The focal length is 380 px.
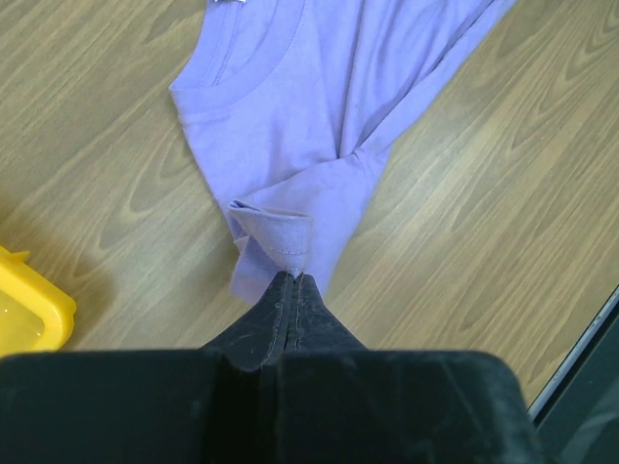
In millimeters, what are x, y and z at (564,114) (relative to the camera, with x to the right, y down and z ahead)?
(246, -113, 366)

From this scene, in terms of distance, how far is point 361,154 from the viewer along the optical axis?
30.9 cm

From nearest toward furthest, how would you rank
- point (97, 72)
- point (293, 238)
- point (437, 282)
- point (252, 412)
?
point (252, 412)
point (293, 238)
point (97, 72)
point (437, 282)

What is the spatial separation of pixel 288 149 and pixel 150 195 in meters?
0.113

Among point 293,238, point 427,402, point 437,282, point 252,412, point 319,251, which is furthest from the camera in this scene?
point 437,282

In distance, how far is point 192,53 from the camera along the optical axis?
0.969 feet

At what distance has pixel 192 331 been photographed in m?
0.299

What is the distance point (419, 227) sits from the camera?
0.337 meters

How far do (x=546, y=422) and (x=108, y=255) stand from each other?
43.1 cm

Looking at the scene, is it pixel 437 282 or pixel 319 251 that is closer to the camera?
pixel 319 251

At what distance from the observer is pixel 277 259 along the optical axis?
150mm

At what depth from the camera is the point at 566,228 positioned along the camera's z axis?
36.9 cm

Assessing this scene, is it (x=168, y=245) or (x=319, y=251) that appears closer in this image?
(x=319, y=251)

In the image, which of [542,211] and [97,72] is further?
[542,211]

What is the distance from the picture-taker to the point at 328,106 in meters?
0.318

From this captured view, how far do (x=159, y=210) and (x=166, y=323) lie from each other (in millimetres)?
88

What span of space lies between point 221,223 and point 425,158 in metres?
0.185

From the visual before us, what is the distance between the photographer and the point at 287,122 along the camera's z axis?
310 mm

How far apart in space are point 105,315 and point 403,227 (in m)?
0.250

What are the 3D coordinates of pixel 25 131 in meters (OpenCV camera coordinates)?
(-0.204, -0.072, 0.273)

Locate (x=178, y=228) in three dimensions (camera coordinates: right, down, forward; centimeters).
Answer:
(-10.1, -0.3, 29.6)

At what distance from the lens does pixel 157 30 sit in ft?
0.952

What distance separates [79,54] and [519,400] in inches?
13.47
